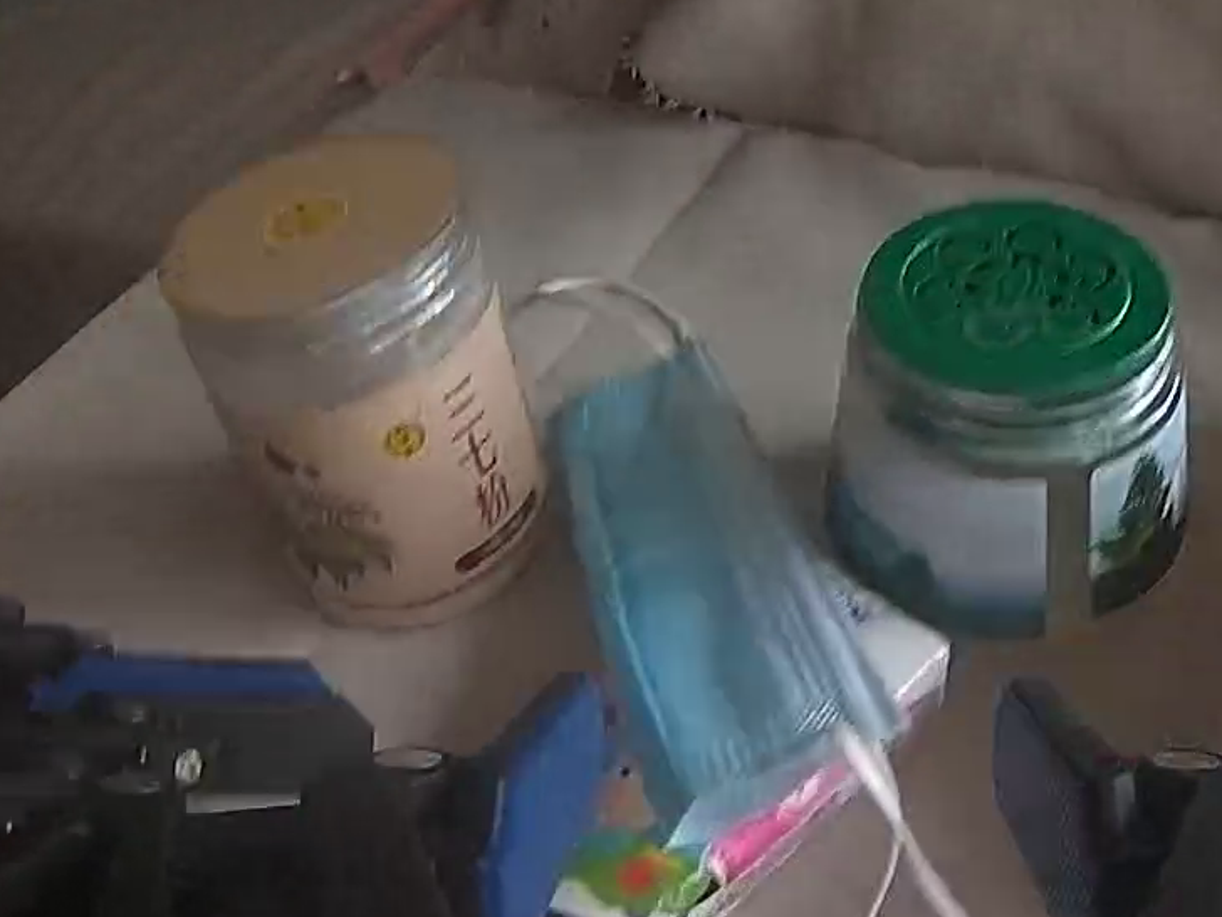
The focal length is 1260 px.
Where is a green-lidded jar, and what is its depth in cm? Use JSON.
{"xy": [1014, 432], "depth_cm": 24.0}
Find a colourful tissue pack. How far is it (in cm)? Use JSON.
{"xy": [675, 889], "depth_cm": 22.0}
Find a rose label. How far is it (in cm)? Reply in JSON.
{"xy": [365, 387], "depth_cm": 25.3}
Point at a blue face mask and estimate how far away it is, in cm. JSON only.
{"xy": [704, 595], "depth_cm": 26.2}
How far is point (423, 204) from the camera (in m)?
0.26
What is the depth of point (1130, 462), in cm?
24.5
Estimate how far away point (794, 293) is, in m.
0.39
